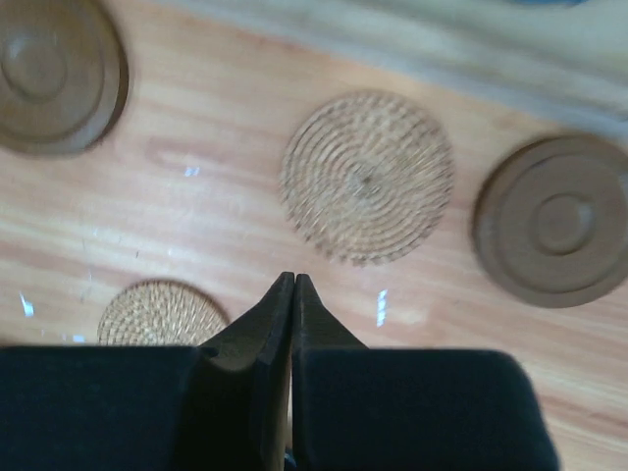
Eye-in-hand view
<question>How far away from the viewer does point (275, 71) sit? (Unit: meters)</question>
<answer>Approximately 0.231 meters.</answer>
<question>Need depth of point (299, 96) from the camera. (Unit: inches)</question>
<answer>Approximately 9.2 inches.</answer>
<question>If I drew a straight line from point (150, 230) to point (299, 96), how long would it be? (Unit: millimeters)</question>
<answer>Approximately 132 millimeters.</answer>
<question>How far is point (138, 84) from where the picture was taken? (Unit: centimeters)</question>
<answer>Approximately 23.5 centimeters.</answer>
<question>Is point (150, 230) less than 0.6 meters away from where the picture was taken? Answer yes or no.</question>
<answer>Yes.</answer>
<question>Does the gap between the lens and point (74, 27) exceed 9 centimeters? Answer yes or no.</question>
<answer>Yes.</answer>
